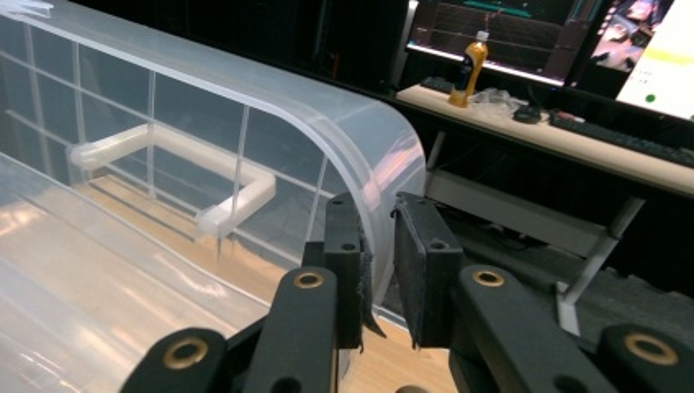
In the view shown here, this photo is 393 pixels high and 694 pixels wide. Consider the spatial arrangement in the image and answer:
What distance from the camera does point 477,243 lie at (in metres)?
1.804

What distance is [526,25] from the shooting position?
121.8cm

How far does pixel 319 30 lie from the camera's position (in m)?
1.690

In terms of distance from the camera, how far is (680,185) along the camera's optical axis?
0.850 meters

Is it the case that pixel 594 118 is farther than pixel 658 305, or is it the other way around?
pixel 658 305

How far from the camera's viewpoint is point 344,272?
8.0 cm

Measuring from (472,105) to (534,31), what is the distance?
0.414m

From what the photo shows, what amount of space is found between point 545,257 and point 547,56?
1034 mm

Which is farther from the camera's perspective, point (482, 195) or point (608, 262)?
point (608, 262)

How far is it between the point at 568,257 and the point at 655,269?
13.83 inches

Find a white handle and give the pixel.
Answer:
[207,156]

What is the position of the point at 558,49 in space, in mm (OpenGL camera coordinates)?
(732, 504, -1215)

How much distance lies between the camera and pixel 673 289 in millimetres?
1681

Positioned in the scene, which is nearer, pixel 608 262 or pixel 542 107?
pixel 542 107

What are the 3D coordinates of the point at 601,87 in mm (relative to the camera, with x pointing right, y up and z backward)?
(901, 384, -1246)

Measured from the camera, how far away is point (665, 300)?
169.9 centimetres

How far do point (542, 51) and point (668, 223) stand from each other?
1.029m

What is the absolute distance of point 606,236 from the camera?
1.344 meters
